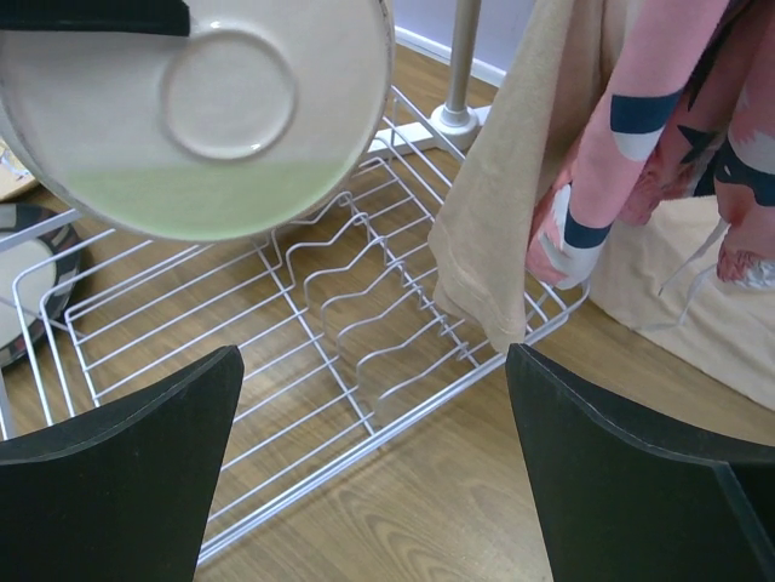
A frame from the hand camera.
Prompt: Suppose two copies of the beige cloth at (724, 336) slid sideways at the same speed in opposite directions. Which way, right or left, is the one that exits the photo first going?
Response: right

Prompt: If this photo were printed on thin paper and viewed from the front, which side would the beige cloth at (724, 336) be on, left or right?
Response: right

Prompt: Which half of the photo should I crop off to keep the part of the plate at (216, 133), left or right?
Response: right

